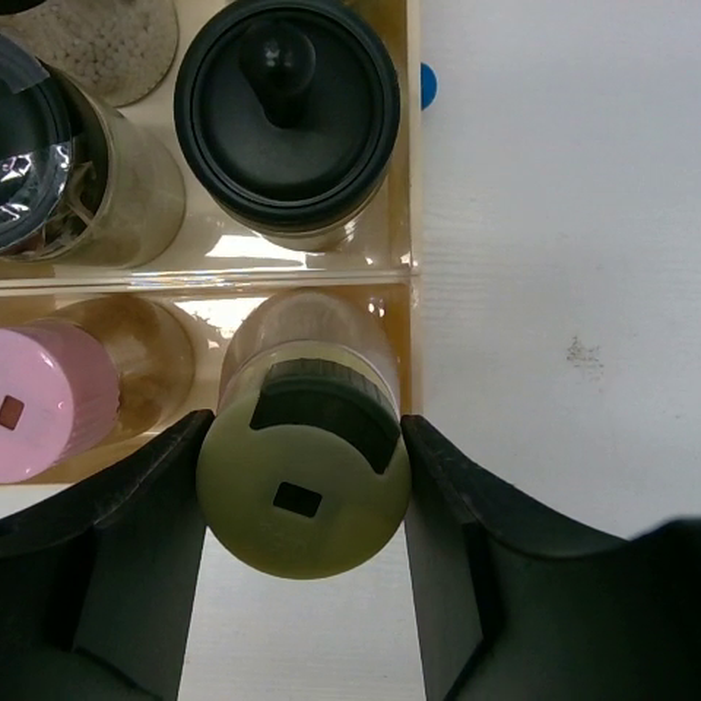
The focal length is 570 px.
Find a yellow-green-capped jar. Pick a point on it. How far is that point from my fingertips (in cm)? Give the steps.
Where the fingertips would meet: at (308, 424), depth ≈ 14.9 cm
Yellow-green-capped jar: at (303, 488), depth ≈ 11.5 cm
Ahead = object depth - fingertip depth = 11.5 - 14.9 = -3.4 cm
Right of the fingertips ≈ 0.0 cm
Down from the fingertips ≈ 0.9 cm
Distance = sqrt(ahead^2 + right^2 + down^2) = sqrt((-3.4)^2 + 0.0^2 + 0.9^2) = 3.5 cm
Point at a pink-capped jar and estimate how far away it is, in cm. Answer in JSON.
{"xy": [15, 406], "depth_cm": 16.4}
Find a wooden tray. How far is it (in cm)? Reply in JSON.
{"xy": [183, 275], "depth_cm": 20.1}
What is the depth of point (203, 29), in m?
0.149
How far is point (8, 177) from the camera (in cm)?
15.2
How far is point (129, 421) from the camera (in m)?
0.211
